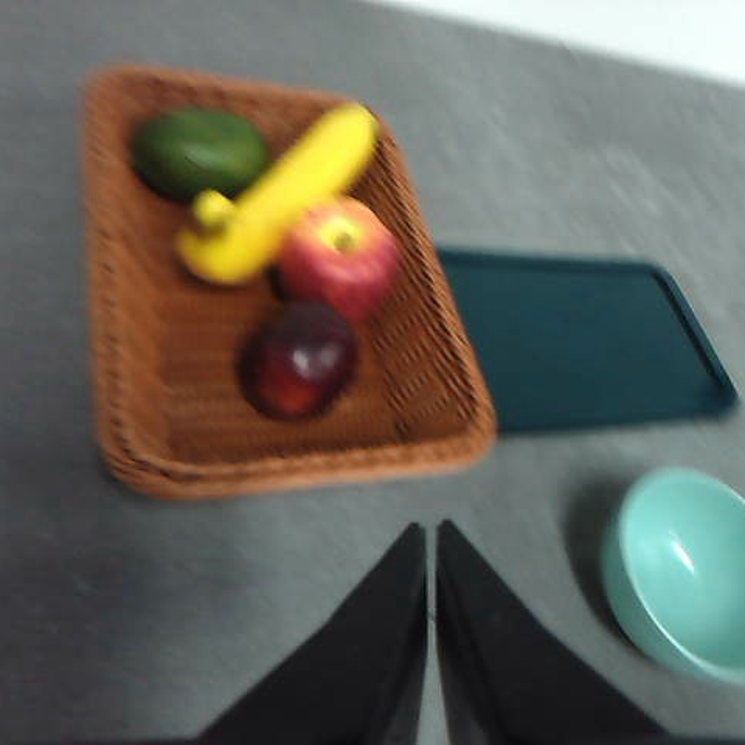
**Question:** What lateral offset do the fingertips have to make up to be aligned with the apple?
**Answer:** That's 5.4 cm to the left.

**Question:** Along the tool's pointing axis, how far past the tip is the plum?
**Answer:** About 22.8 cm.

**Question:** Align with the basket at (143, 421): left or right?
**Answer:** That's left.

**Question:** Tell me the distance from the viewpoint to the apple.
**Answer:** 39.6 cm or so.

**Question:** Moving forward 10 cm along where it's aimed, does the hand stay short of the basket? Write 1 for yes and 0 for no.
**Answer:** 1

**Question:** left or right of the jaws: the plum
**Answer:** It's left for the plum.

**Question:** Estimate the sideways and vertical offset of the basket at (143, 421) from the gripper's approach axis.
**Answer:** It's 13.6 cm to the left and 6.6 cm down in the gripper's frame.

